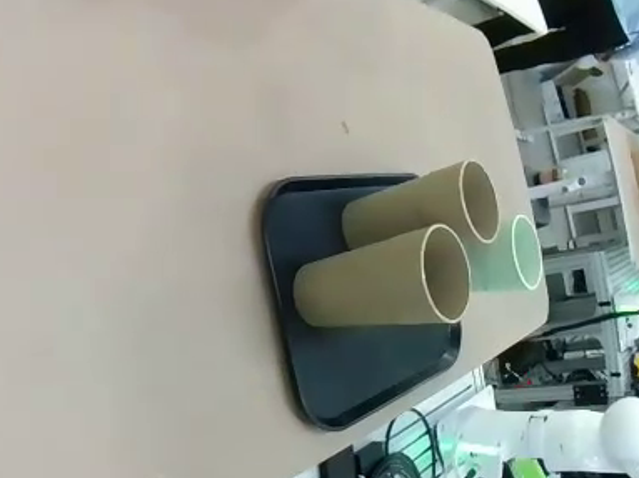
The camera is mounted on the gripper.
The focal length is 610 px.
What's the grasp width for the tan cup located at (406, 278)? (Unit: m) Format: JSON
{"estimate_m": 0.073}
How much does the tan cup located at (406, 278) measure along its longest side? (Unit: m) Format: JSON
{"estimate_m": 0.170}
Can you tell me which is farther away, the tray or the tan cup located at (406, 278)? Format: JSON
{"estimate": "tray"}
